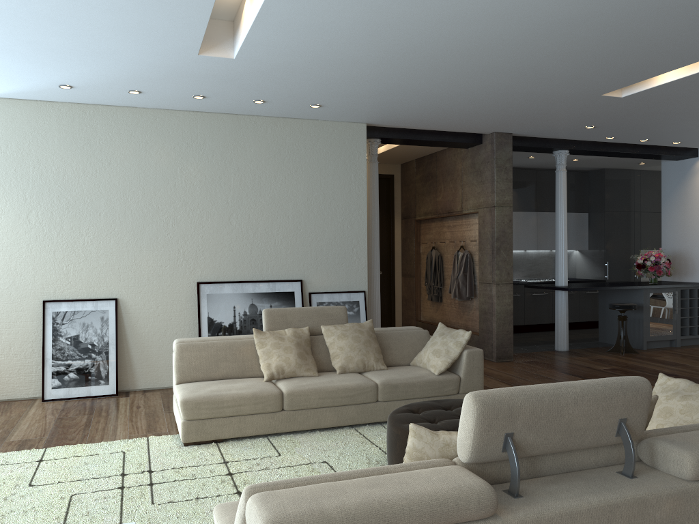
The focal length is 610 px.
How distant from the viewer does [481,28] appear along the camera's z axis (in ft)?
13.9

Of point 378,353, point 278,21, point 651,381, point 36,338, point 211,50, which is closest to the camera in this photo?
point 278,21

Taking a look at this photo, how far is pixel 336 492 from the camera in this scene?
1.84 metres

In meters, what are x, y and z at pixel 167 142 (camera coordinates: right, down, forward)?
(-1.95, -1.28, 6.49)

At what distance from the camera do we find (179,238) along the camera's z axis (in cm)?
654

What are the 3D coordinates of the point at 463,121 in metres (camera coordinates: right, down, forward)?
(1.35, -1.67, 7.19)

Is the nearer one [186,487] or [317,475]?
[317,475]

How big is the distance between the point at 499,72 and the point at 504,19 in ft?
4.03

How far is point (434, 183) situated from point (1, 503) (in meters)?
7.31

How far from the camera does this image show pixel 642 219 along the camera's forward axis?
11590mm

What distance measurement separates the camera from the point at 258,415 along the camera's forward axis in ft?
15.2

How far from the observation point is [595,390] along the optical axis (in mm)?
2217

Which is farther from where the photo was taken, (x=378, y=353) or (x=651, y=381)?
(x=651, y=381)

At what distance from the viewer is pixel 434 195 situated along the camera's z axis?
372 inches

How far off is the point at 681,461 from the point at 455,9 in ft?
9.66

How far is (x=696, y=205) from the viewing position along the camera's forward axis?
31.1 feet

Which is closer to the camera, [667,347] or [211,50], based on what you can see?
[211,50]

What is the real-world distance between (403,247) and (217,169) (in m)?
4.63

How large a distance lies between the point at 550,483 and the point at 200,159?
5361 millimetres

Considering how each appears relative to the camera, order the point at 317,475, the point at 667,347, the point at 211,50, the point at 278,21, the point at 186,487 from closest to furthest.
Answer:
the point at 317,475 < the point at 186,487 < the point at 278,21 < the point at 211,50 < the point at 667,347

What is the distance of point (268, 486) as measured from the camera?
6.35 ft

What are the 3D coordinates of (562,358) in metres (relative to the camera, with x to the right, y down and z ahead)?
(2.87, 1.30, 8.13)

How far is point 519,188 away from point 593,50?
21.5 feet
